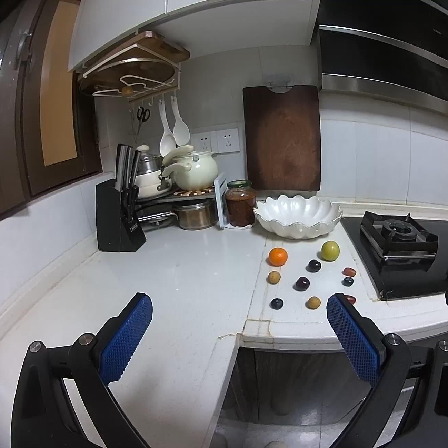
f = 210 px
If the jar were slid straight toward the green-yellow fruit at (330, 250), would it move left or right across the image? -> Right
Suppose the robot spins its wrist half a turn around the camera's viewing axis. Would the jar then appear right or left of the green-yellow fruit at (330, 250)? -> Right
If the image centre were the origin and the x-axis pointed right, would the white scalloped bowl at (298, 215)'s x value be positive or negative? -> Positive
If this photo were printed on thin paper and viewed from the back against a light, which side would the white scalloped bowl at (298, 215) be on, right or left? -> Left
